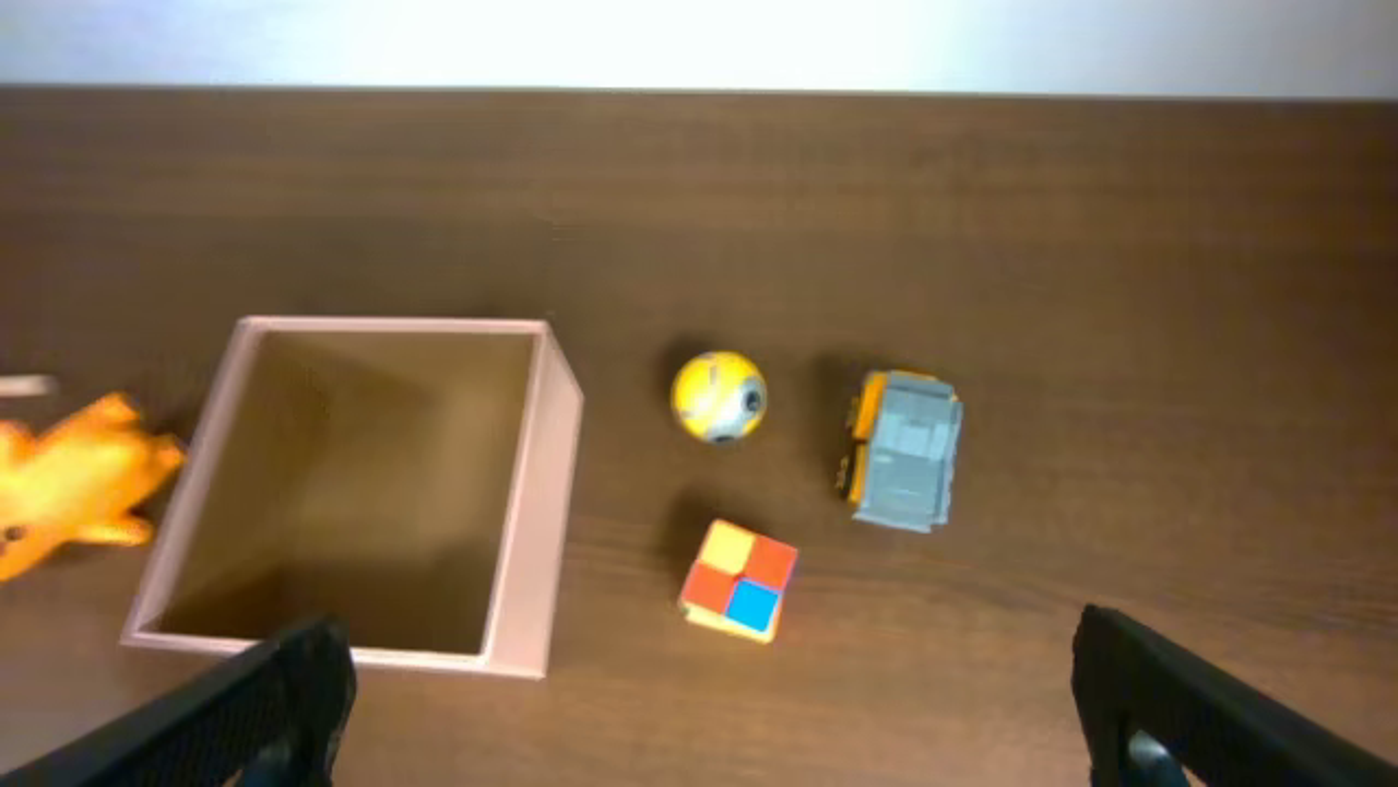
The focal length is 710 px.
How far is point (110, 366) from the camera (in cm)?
53.7
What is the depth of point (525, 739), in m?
0.41
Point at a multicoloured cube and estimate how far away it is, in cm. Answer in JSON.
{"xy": [739, 571], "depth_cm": 39.0}
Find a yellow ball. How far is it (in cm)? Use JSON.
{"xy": [721, 390], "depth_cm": 43.1}
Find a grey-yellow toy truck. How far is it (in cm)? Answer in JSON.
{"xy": [905, 414], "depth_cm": 39.6}
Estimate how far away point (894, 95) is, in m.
0.60
